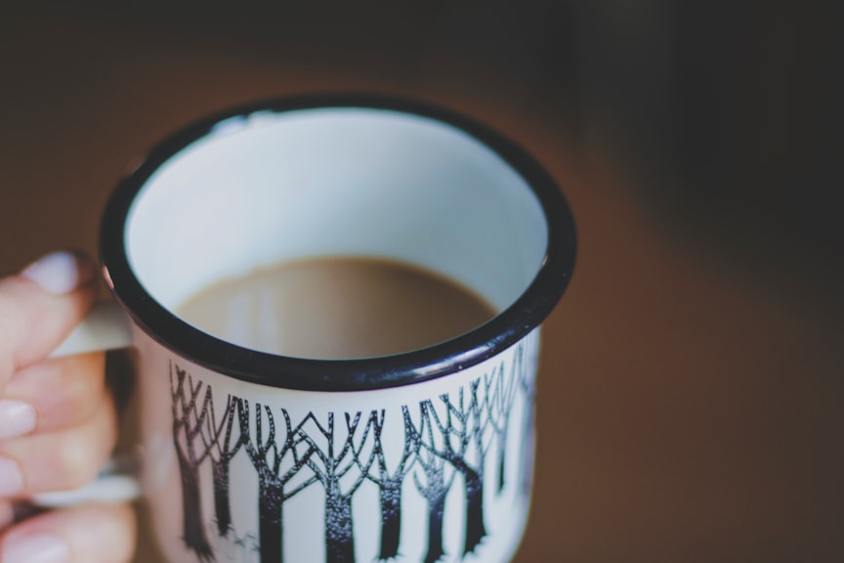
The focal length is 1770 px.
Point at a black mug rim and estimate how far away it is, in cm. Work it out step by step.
Position in the image: (344, 368)
Endpoints: (107, 275), (571, 266)
Apparent size = √((571 - 107)² + (275 - 266)²) = 464 px
Physical size ≈ 8.2 cm
Distance = focal length × physical size / apparent size = 1770 × 8.2 / 464 = 31.3 cm
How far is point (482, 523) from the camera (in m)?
0.334
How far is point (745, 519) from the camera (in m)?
0.418
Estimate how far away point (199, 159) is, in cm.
35.7
